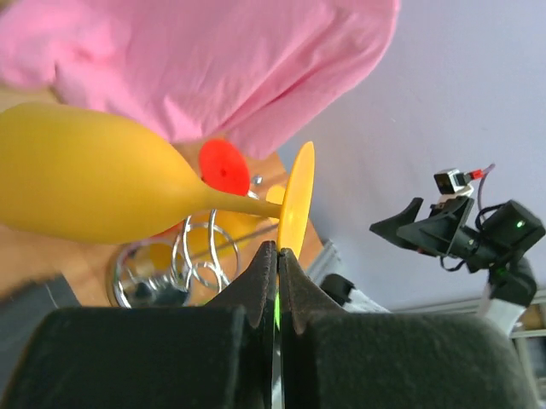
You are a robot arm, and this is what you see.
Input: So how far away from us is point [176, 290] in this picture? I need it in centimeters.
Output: 55.7 centimeters
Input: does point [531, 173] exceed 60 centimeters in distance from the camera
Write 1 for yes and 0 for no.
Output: 1
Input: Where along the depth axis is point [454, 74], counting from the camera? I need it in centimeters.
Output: 77.5 centimeters
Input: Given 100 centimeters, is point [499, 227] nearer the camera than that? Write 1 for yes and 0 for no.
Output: 1
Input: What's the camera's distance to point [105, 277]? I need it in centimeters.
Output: 48.8 centimeters
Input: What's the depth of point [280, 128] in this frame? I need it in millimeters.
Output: 565 millimeters
